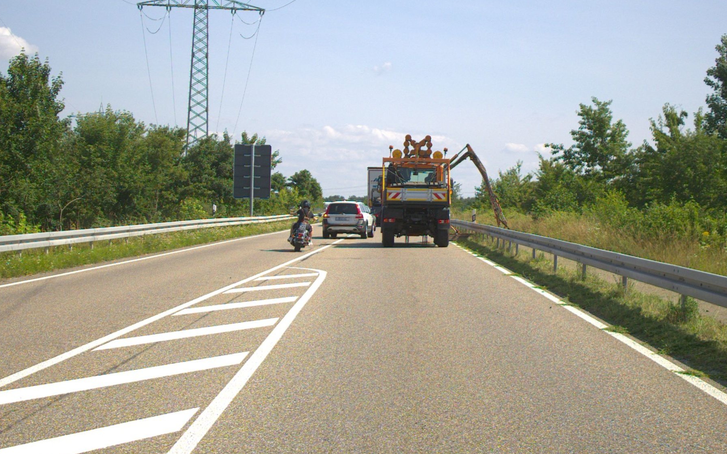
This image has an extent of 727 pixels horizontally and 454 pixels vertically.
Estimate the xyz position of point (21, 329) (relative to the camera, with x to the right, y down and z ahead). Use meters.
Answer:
(-3.87, 1.15, 15.69)

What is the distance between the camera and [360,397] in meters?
10.7

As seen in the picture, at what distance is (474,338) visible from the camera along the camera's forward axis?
15332 mm

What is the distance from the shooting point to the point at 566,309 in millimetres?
19394

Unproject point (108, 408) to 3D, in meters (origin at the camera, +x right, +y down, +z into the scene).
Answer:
(-1.84, 1.30, 10.00)

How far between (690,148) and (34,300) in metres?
38.4

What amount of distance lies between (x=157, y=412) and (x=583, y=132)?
59.8 m

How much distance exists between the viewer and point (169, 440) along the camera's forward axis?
345 inches

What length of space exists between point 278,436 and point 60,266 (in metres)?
20.2

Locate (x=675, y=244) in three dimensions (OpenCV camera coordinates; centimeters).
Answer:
(749, 42, 3328)

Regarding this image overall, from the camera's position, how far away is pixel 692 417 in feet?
32.3

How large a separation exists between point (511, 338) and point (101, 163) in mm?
54107

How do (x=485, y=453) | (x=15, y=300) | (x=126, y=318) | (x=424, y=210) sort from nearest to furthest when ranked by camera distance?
1. (x=485, y=453)
2. (x=126, y=318)
3. (x=15, y=300)
4. (x=424, y=210)

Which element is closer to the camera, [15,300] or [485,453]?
[485,453]

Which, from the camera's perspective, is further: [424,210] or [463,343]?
[424,210]

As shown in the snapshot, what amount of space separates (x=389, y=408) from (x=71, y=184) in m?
52.5

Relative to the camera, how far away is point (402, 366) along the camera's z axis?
12657 mm

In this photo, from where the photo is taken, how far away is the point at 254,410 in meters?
10.1

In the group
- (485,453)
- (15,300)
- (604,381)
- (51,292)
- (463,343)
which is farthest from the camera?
(51,292)

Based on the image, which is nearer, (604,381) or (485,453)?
(485,453)

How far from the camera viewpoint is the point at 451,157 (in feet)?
157

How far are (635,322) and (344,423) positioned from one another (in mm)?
8235

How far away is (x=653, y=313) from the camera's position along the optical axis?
1731 cm
